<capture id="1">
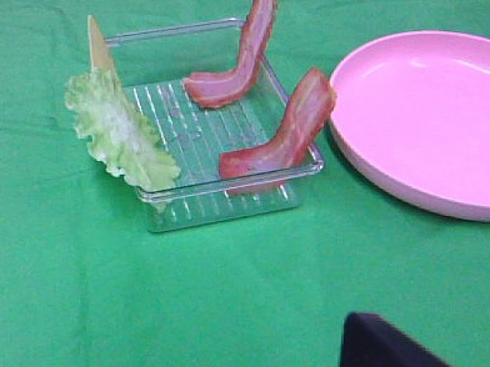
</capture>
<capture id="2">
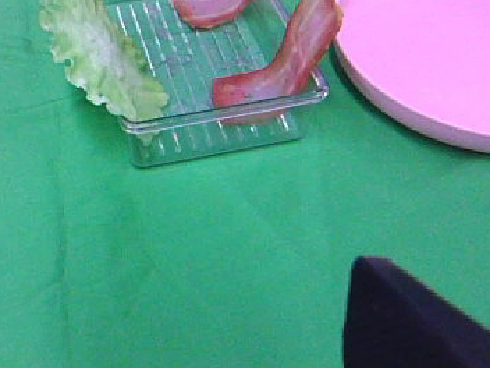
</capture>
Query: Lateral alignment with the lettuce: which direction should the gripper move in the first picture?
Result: Left
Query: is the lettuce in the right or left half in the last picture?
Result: Left
